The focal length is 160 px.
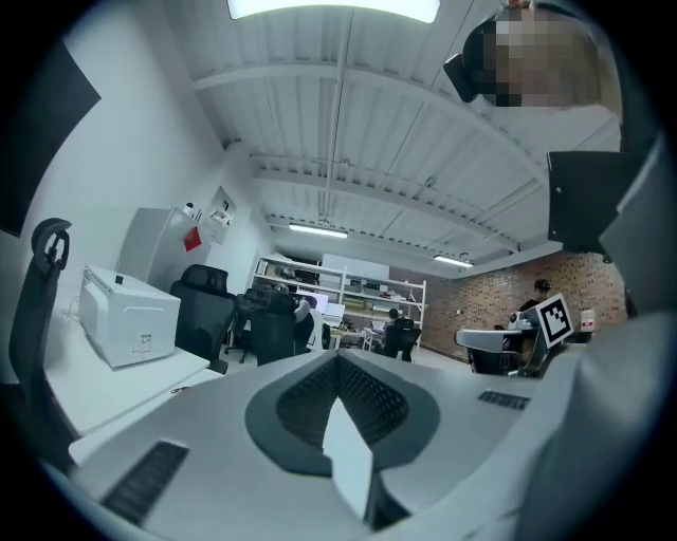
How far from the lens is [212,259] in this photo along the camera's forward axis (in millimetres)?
2065

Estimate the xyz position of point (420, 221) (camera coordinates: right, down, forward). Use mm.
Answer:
(2016, -1134, 3724)

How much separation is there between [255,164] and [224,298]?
2.844 metres

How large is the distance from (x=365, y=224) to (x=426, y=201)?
6.091 ft

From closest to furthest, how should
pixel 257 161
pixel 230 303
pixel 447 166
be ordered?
pixel 230 303 → pixel 447 166 → pixel 257 161

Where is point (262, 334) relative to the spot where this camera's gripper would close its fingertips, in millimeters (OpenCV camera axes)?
(-642, 505, 1048)

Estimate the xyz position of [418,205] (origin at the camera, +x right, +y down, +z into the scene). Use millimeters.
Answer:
(1589, -1245, 2974)

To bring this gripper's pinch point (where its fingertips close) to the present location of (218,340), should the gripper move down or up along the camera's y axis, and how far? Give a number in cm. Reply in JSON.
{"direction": "down", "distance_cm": 48.0}

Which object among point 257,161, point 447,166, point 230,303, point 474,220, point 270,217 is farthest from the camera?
point 270,217

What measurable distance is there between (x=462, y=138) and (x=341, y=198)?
8.419 ft

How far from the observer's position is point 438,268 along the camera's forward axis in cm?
581.8

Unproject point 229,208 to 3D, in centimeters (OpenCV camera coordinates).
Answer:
(-182.8, -93.7, 220.6)

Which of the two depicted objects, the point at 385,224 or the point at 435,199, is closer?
the point at 435,199

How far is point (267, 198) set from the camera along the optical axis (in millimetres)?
3747

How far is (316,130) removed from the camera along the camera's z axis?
1880 mm

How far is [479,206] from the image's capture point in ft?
8.610

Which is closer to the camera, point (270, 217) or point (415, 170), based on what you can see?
point (415, 170)

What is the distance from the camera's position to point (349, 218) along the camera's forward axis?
4254mm

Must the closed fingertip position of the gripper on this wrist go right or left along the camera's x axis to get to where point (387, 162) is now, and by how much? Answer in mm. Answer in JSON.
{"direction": "right", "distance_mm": 749}

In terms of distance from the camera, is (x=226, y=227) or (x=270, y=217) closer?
(x=226, y=227)

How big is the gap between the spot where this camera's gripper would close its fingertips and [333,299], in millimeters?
4486

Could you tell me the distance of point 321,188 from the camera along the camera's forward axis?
110.96 inches

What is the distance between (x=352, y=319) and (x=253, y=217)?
12.833ft

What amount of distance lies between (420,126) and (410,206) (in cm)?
158.0

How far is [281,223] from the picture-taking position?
467.4 cm

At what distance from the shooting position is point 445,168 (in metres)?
2.080

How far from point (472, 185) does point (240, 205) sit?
166.51 inches
